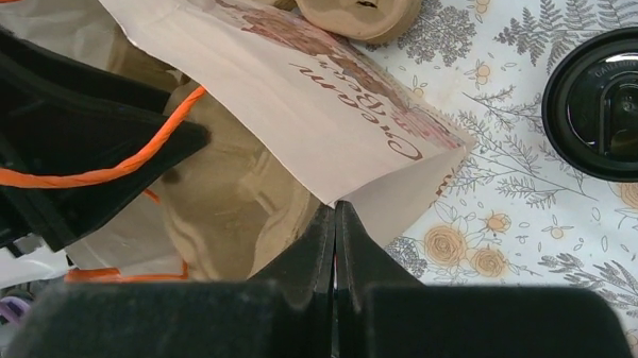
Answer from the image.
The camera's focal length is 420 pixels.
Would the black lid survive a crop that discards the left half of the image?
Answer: yes
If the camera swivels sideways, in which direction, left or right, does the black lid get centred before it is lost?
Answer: right
